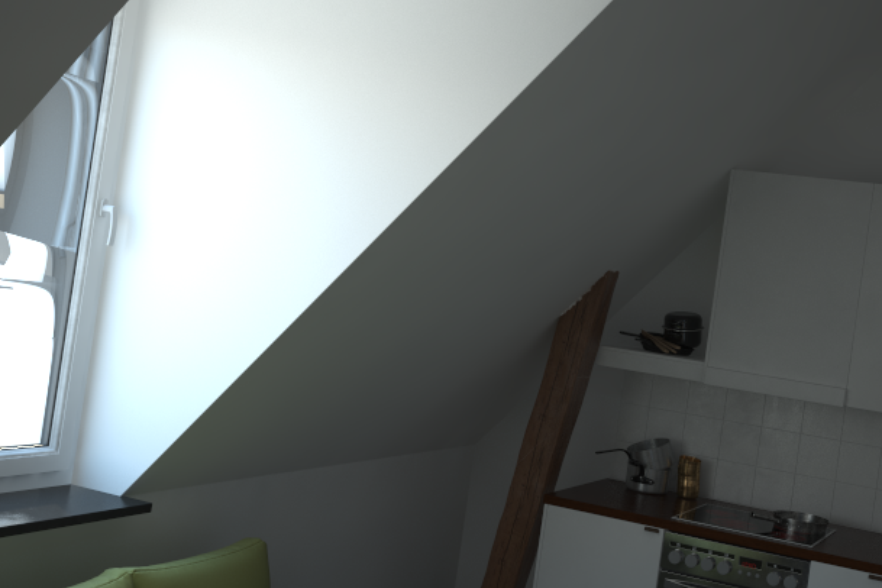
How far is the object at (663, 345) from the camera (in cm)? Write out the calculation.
Edge pixels: (634, 339), (698, 340)
Actual size ~ 28.4 cm
Apparent size = sqrt((698 - 634)**2 + (340 - 339)**2) = 64 px
Focal length ~ 1280 px
Depth = focal length * actual size / apparent size = 1280 * 28.4 / 64 = 568.0 cm
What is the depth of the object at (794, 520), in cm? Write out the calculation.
Edge pixels: (752, 517), (826, 519)
Actual size ~ 30.8 cm
Apparent size = sqrt((826 - 752)**2 + (519 - 517)**2) = 74 px
Depth = focal length * actual size / apparent size = 1280 * 30.8 / 74 = 532.8 cm
